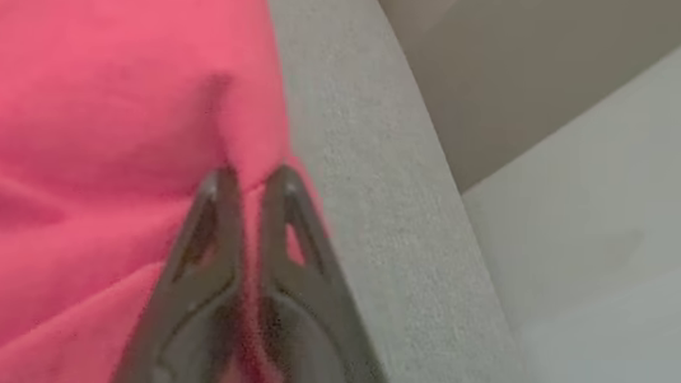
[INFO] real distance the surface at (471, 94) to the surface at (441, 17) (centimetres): 7.6
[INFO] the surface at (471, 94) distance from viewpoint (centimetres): 46.2
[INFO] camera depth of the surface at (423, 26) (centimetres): 41.6
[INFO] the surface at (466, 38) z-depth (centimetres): 41.7
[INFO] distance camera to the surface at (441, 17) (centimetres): 40.5
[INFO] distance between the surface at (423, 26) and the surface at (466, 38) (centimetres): 2.9
